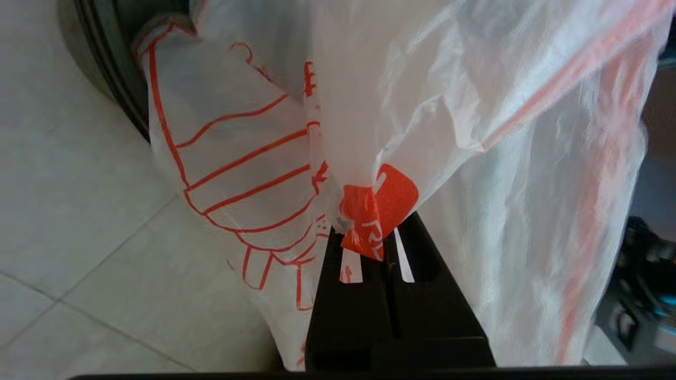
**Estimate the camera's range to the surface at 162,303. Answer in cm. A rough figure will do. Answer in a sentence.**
As far as I can tell, the surface at 162,303 is 48 centimetres from the camera.

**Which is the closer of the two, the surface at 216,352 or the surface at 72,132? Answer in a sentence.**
Out of the surface at 216,352 and the surface at 72,132, closest to the camera is the surface at 72,132.

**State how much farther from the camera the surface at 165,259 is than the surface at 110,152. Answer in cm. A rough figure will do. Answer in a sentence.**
The difference in camera distance, the surface at 165,259 minus the surface at 110,152, is 8 centimetres.

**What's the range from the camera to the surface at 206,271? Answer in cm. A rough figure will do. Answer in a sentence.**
The scene depth at the surface at 206,271 is 52 centimetres.

